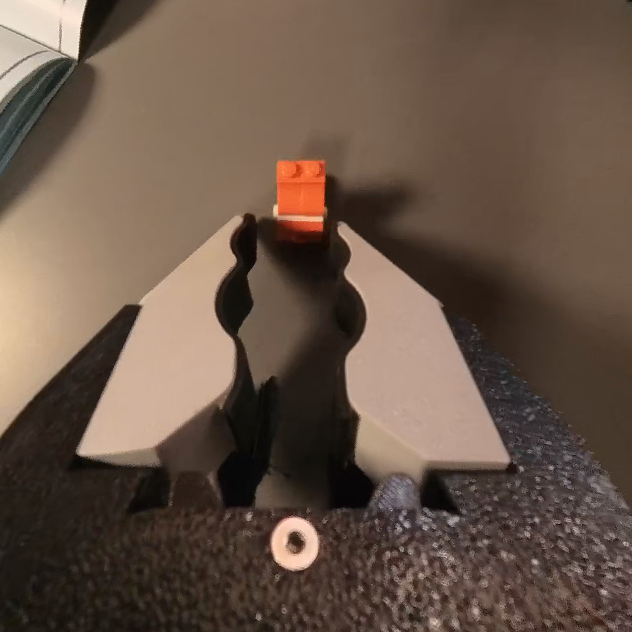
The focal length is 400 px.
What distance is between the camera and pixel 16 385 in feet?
0.459

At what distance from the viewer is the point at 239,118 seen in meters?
0.153

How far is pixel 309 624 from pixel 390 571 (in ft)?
0.036

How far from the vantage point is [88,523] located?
0.057 meters

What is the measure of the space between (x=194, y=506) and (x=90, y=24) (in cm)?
19.6

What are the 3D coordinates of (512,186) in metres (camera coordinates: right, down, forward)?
(0.077, -0.054, 0.160)

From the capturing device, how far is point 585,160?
16.2 cm

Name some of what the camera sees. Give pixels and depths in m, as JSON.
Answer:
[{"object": "grey table", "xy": [485, 150], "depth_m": 0.160}]

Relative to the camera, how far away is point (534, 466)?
6.8 cm

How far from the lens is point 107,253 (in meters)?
0.146

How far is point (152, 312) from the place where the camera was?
90 mm

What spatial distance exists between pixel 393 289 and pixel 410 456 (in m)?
0.045

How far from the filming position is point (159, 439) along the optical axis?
0.220 ft

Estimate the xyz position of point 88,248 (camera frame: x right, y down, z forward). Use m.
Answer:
(-0.088, -0.027, 0.145)
